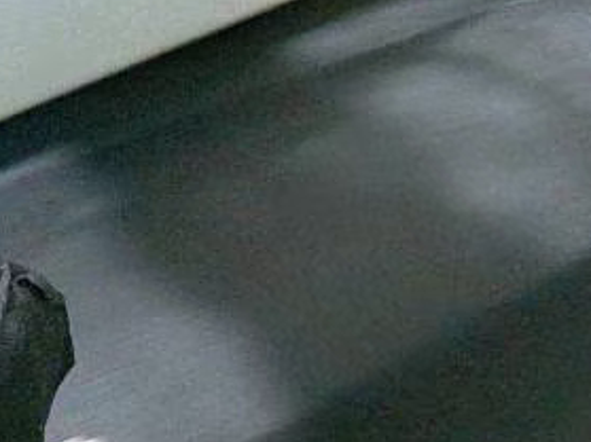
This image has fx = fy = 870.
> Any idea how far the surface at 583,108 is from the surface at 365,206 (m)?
approx. 0.058 meters
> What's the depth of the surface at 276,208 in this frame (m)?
approx. 0.160 meters
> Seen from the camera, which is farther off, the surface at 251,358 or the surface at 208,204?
the surface at 208,204
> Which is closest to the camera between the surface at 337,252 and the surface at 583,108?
the surface at 337,252
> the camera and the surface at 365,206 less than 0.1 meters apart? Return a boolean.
false
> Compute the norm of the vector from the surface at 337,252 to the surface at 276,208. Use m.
approx. 0.014 meters
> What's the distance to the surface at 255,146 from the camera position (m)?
approx. 0.178 meters
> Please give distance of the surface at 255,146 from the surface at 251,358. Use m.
approx. 0.053 meters
